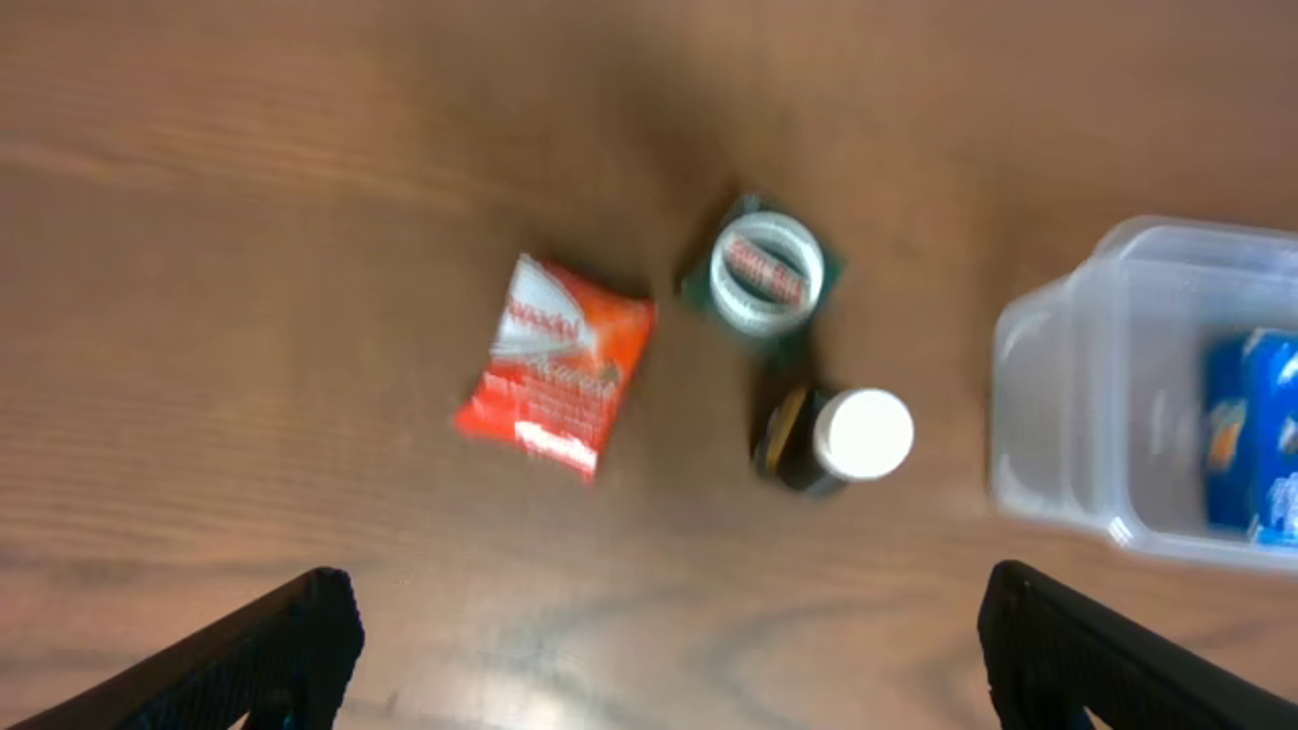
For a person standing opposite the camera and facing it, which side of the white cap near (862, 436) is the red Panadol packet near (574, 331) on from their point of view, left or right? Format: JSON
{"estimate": "right"}
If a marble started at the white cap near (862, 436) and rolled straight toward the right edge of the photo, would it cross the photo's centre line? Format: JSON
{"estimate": "no"}
